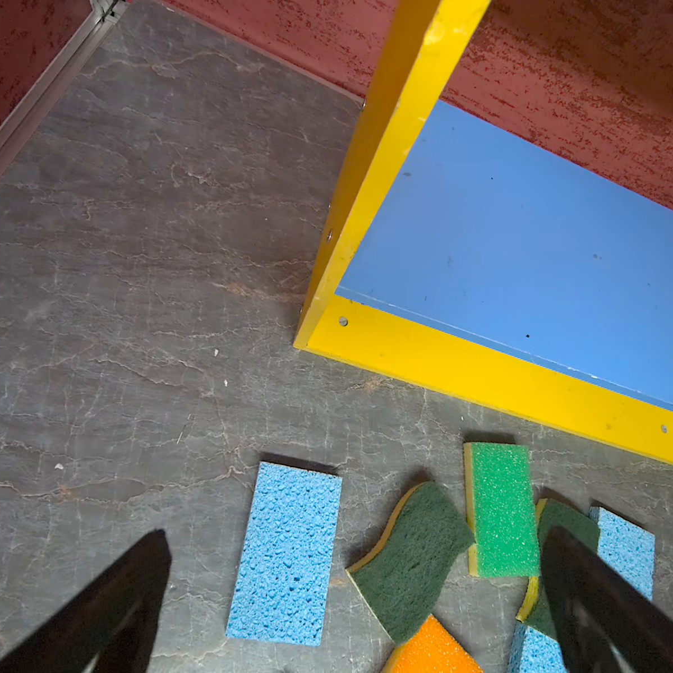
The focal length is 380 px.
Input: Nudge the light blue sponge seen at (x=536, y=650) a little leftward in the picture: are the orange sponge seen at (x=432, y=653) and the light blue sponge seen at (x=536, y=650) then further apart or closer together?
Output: closer together
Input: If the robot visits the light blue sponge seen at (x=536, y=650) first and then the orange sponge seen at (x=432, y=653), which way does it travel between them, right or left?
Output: left
